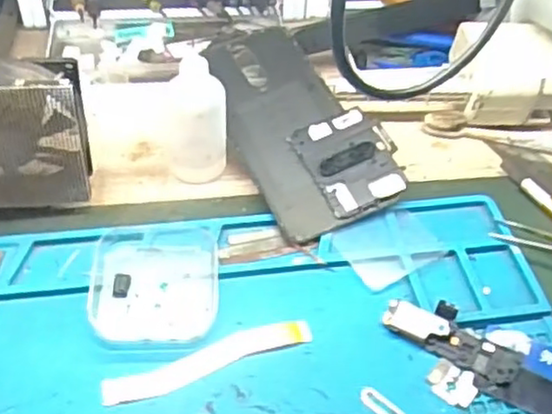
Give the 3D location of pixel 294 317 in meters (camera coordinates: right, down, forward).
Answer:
(0.009, 0.057, 0.351)

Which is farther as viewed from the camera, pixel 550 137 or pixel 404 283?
pixel 550 137

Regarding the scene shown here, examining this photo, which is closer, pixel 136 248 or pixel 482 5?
pixel 136 248

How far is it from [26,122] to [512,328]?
27.6 centimetres

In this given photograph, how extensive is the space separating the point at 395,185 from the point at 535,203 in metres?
0.09

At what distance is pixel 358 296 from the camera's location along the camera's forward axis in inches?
14.20

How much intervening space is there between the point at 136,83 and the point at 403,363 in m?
0.28

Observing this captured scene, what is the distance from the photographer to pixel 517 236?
39.2 centimetres

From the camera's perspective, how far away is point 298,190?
1.299 feet

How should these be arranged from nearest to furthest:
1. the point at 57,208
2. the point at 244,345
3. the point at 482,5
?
the point at 244,345, the point at 57,208, the point at 482,5

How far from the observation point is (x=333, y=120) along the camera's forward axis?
424 millimetres

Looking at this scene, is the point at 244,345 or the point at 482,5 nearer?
the point at 244,345

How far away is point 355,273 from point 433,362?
0.06 meters

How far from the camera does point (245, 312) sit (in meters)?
0.35

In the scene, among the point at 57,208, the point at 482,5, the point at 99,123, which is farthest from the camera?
the point at 482,5

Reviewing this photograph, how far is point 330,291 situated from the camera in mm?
363

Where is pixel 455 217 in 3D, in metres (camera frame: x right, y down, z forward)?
(0.106, 0.006, 0.400)

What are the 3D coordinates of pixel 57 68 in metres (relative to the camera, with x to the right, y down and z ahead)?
(-0.114, -0.073, 0.358)

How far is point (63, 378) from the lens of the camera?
323 millimetres

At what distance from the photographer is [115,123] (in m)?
0.46

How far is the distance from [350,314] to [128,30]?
298 mm

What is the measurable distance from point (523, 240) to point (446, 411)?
12.3cm

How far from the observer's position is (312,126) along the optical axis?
420 millimetres
